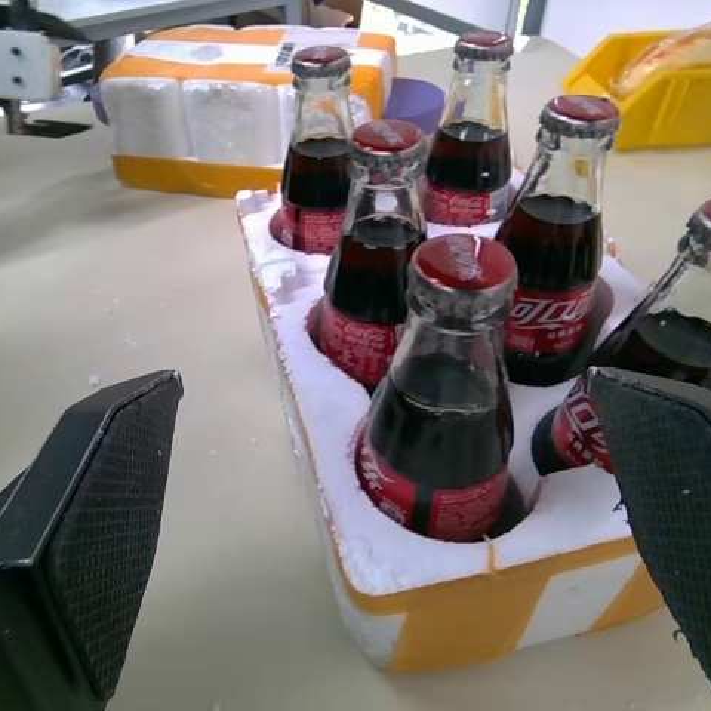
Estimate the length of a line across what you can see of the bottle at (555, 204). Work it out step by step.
Actual span ≈ 11.9 cm
Edge pixels: (539, 384), (565, 96)
Span in pixels = √((565 − 539)² + (384 − 96)²) = 289 px
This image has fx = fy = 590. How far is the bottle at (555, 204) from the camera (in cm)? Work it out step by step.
Depth = focal length × actual span ÷ span in pixels = 590 × 11.9 ÷ 289 = 24.3 cm
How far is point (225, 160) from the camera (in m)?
0.510
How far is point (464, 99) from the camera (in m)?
0.296
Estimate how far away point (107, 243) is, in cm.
50.8
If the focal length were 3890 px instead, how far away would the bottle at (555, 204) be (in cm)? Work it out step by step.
Depth = focal length × actual span ÷ span in pixels = 3890 × 11.9 ÷ 289 = 160.2 cm
